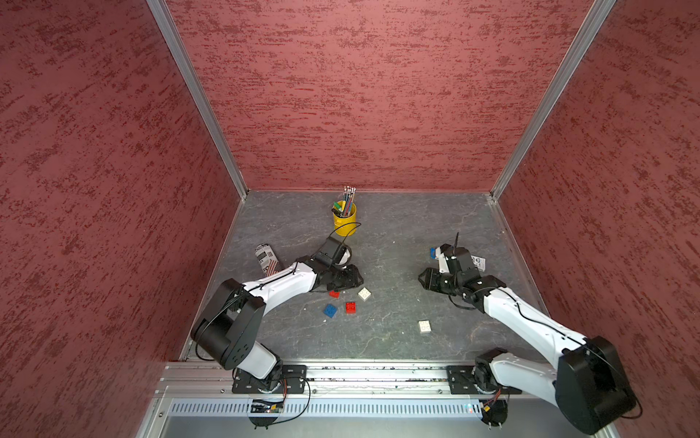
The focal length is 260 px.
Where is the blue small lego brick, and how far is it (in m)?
(330, 310), 0.873 m
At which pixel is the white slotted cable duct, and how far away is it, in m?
(222, 408), 0.716 m
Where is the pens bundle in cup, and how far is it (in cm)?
(342, 209), 101.8 cm
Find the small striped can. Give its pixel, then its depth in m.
(268, 261), 0.962 m
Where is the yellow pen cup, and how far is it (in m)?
(345, 227), 1.021 m
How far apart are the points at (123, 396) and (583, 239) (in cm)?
129.6
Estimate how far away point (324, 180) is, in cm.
122.5
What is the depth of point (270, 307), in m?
0.52
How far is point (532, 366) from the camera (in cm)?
55.5
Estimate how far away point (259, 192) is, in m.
1.23
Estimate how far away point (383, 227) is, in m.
1.11
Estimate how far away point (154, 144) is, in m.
0.73
